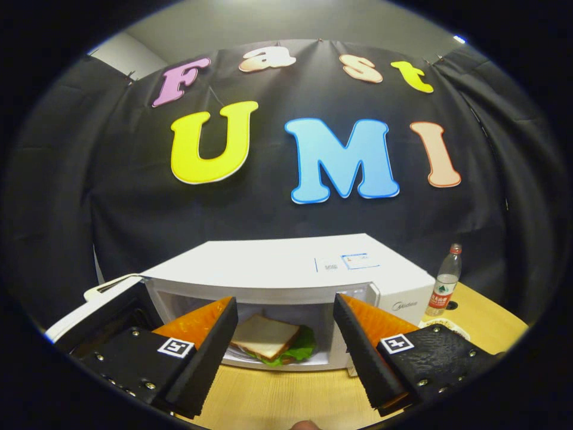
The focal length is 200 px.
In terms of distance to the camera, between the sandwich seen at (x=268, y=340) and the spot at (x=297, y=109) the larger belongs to the spot at (x=297, y=109).
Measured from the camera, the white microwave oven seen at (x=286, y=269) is 10 inches away.
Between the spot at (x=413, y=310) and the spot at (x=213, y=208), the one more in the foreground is the spot at (x=413, y=310).
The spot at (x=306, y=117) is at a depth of 21 inches.
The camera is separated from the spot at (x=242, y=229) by 21 inches.
